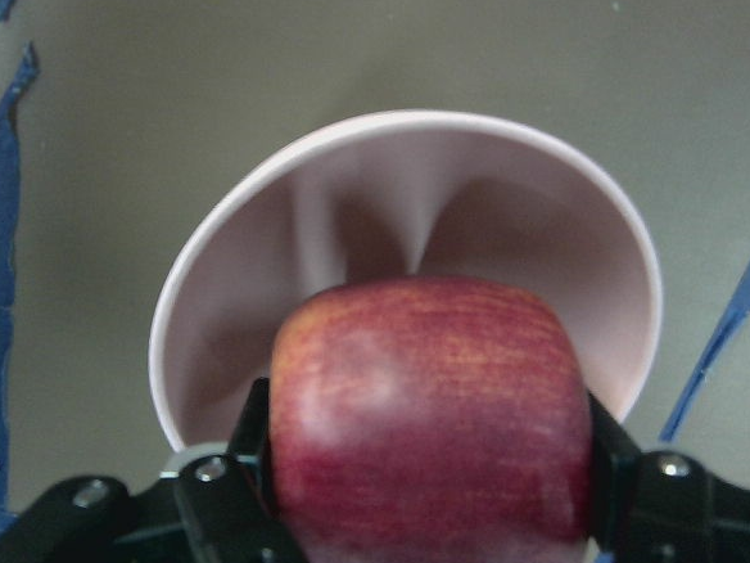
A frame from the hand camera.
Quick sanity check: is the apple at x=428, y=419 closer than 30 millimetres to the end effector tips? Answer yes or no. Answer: no
